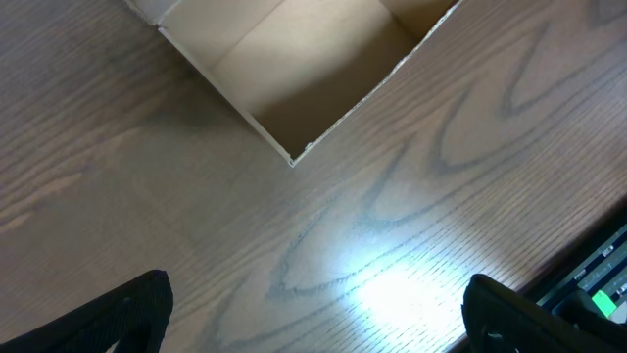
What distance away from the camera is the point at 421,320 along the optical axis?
1.087 feet

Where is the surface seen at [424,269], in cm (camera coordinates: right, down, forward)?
(11.4, 9.6, 33.2)

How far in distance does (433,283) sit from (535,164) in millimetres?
168

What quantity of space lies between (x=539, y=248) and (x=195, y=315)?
36.8 cm

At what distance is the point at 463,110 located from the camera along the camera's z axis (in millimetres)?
334

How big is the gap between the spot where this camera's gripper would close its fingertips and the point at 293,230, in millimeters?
233

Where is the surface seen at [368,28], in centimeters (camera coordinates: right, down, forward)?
(5.6, -15.4, 33.0)

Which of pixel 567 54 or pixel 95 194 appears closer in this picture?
pixel 95 194

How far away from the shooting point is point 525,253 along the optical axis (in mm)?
337

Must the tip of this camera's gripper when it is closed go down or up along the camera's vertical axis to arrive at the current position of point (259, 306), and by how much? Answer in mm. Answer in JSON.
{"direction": "down", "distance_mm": 98}

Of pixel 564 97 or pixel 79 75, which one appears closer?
pixel 79 75

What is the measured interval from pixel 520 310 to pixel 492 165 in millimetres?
302

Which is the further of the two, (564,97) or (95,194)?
(564,97)

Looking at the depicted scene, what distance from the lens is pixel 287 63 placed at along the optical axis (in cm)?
32.6

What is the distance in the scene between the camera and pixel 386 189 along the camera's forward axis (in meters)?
0.33

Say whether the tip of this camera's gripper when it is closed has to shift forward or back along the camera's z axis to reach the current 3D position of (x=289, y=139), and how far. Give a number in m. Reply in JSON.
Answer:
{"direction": "forward", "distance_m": 0.230}

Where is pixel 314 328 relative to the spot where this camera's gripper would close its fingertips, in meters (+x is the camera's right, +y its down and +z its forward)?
(0.001, 0.122, 0.231)

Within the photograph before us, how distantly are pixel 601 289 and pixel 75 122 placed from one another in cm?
55.8

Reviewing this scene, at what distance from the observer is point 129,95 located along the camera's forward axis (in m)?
0.32

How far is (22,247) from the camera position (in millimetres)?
314

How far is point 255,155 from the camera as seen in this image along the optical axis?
32.5 centimetres

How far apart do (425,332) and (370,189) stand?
161mm

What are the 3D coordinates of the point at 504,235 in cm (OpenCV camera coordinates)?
(20.1, 6.2, 33.6)

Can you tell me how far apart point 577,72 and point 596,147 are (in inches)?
3.32

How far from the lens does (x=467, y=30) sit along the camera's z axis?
1.099 feet
